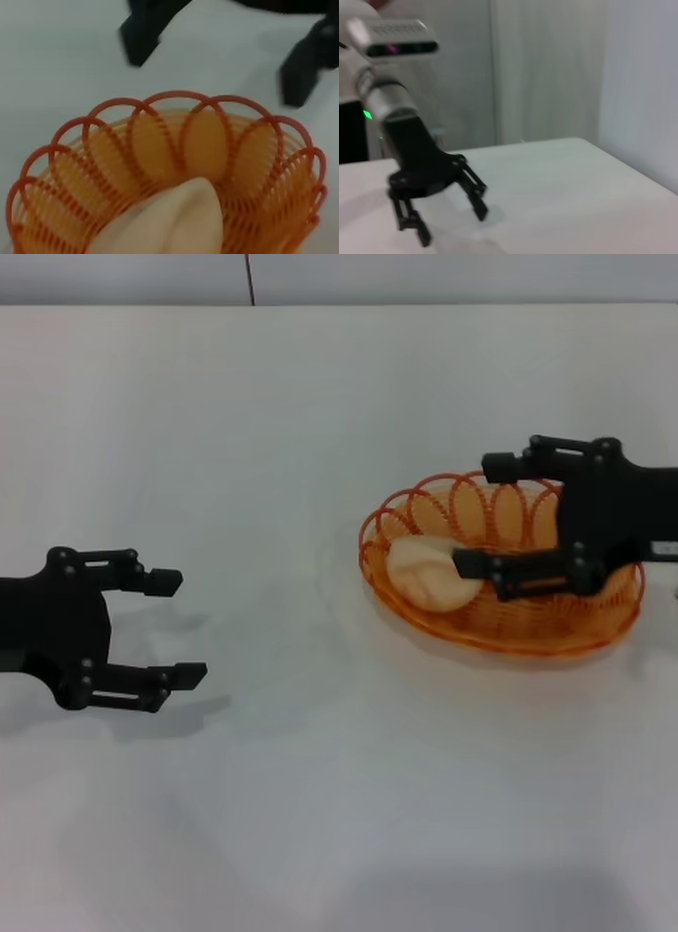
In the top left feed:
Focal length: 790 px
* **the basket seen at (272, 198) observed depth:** 379mm
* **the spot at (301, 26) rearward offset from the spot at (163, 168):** 221mm
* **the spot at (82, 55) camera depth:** 561mm
